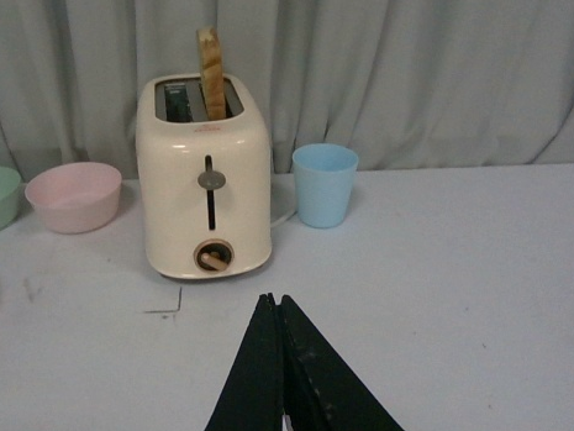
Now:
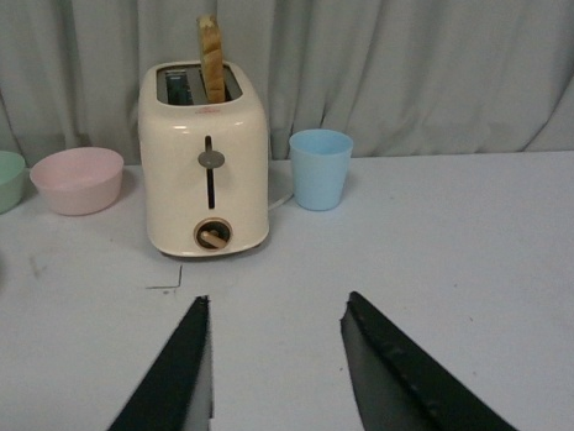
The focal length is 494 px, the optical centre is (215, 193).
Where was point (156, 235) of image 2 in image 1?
[155, 257]
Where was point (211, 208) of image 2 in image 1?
[212, 229]
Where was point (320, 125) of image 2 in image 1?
[324, 138]
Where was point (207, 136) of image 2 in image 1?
[208, 155]
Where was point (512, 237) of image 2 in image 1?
[524, 256]
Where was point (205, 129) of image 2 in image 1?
[205, 148]
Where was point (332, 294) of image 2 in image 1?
[337, 318]
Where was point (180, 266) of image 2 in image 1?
[180, 288]
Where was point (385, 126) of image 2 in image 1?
[390, 139]
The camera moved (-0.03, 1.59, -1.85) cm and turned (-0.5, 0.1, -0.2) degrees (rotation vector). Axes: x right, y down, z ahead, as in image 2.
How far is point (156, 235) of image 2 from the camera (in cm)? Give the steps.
In image 1: (155, 257)
Lens distortion: small
With the camera's turn undone = (155, 257) rotated by (0.5, -0.1, 0.2) degrees = (154, 252)
Parallax in y = 252 − 235 = 17 px
Pixels from centre = 252 − 193 = 59 px
Depth = (focal length × move down − pixels from centre × move ahead) / parallax = (494 × 1.59 − 59 × (-1.85)) / 17 = (785.46 − (-109.15)) / 17 = 894.61 / 17 = 52.6 cm
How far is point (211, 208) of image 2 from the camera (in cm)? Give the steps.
In image 1: (212, 229)
Lens distortion: small
With the camera's turn undone = (212, 229) rotated by (0.5, -0.1, 0.2) degrees = (211, 225)
Parallax in y = 225 − 208 = 17 px
Pixels from centre = 225 − 193 = 32 px
Depth = (focal length × move down − pixels from centre × move ahead) / parallax = (494 × 1.59 − 32 × (-1.85)) / 17 = (785.46 − (-59.2)) / 17 = 844.66 / 17 = 49.7 cm
